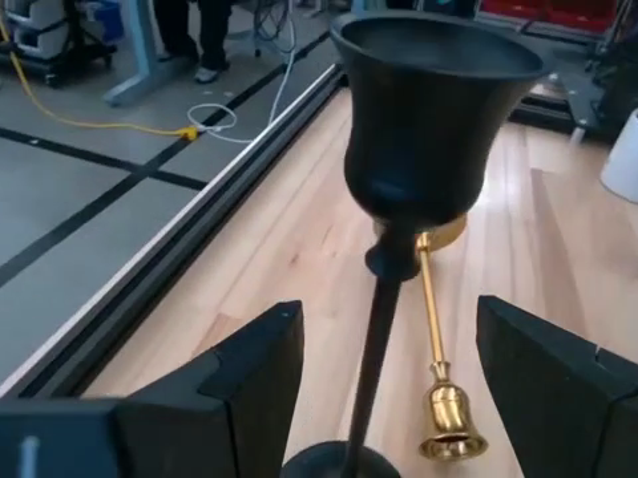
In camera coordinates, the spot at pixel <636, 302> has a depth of 12.1 inches.
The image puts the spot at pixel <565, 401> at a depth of 2.6 inches.
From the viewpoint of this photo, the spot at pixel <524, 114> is 21.4 inches away.
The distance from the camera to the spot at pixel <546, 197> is 16.2 inches.
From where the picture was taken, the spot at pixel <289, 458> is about 8.4 inches away.
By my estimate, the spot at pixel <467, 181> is 2.8 inches from the camera.
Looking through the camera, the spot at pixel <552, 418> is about 2.7 inches away.
